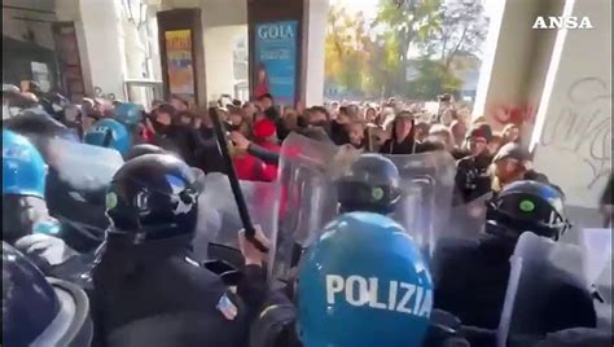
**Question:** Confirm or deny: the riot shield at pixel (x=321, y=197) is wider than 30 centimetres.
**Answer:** Yes

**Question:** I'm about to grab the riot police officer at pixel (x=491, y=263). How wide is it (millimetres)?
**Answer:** 517 millimetres

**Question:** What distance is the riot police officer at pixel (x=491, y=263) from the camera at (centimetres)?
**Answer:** 338.5 centimetres

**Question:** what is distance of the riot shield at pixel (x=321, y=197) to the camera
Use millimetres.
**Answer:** 3424 millimetres

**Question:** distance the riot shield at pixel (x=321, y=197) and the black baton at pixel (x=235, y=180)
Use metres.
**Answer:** 0.325 metres

